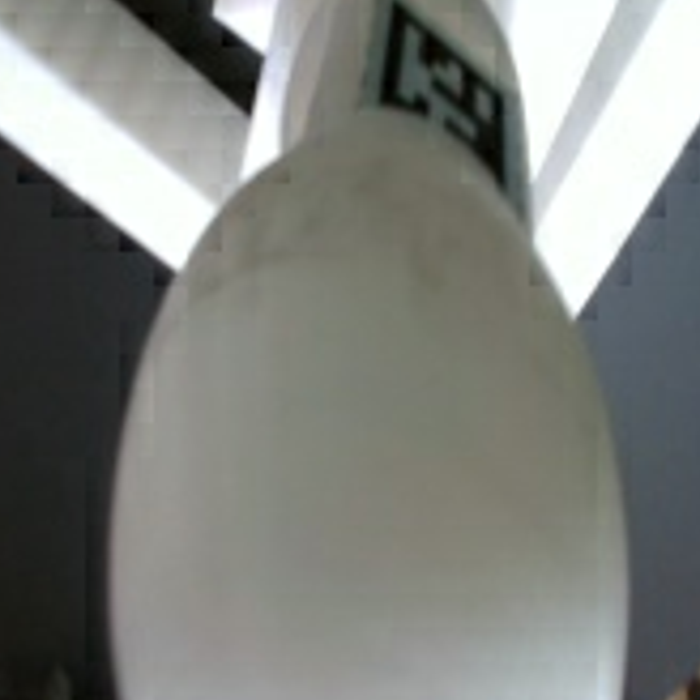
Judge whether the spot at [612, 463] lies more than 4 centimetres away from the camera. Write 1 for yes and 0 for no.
1
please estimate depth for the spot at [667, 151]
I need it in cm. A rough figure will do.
17 centimetres
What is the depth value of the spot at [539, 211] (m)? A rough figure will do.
0.19 metres
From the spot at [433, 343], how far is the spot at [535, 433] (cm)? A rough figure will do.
1 centimetre
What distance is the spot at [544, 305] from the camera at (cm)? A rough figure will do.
7 centimetres
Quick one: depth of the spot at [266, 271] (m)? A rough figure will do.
0.07 metres
